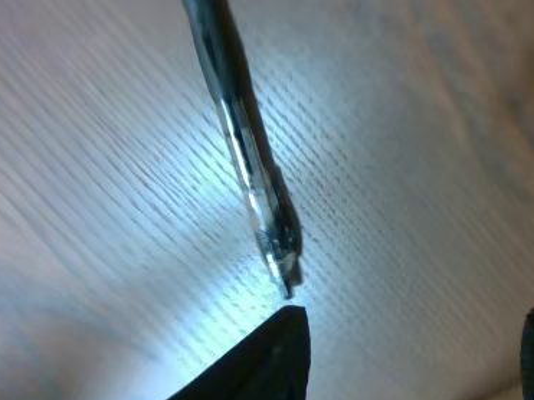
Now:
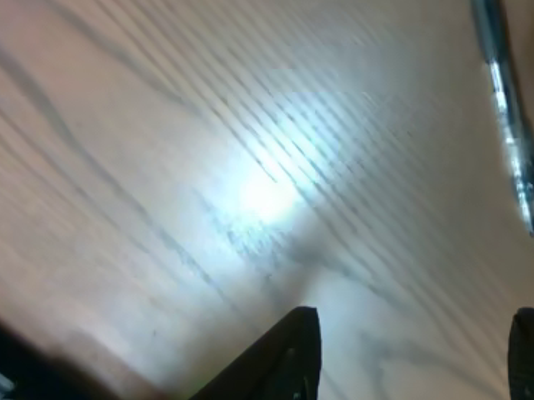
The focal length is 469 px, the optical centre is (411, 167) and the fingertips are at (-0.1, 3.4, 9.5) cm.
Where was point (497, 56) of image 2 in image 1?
[224, 94]
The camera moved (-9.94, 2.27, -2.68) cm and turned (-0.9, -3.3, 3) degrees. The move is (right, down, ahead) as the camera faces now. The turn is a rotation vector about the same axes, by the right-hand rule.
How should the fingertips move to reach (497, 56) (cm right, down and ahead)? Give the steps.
Same point in image 1: (224, 94)
Lens distortion: small
Without the rotation = (224, 94) rotated by (0.9, 3.3, -3) degrees = (251, 97)
Shift in x = 251 − 497 = -246 px
Pixels from centre = 251 − 411 = -160 px
Depth = (focal length × move right − pixels from centre × move ahead) / shift = (469 × (-9.94) − (-160) × (-2.68)) / (-246) = (-4661.86 − 428.8) / (-246) = -5090.66 / (-246) = 20.7 cm
Right of the camera = (x − centre x) × depth / focal length = (497 − 411) × 20.7 / 469 = 3.8 cm
Down from the camera = (y − centre y) × depth / focal length = (56 − 167) × 20.7 / 469 = -4.9 cm
From the fingertips = (right, down, depth) − fingertips = (3.8, -4.9, 20.7) − (-0.1, 3.4, 9.5) = (3.9, -8.3, 11.2) cm
Between the fingers? no
